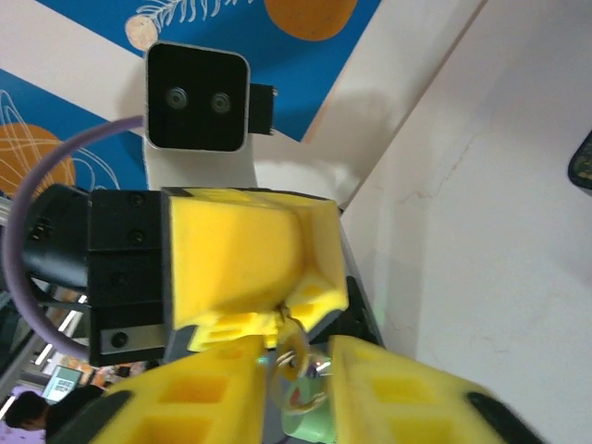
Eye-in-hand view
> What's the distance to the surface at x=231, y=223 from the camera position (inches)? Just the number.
3.4
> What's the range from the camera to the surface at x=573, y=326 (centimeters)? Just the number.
24.1
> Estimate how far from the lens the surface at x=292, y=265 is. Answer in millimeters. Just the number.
82
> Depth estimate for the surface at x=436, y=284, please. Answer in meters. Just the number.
0.379
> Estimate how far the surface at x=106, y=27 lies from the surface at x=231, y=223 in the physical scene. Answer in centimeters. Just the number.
63.0
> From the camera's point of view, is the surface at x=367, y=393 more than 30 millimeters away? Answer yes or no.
Yes.
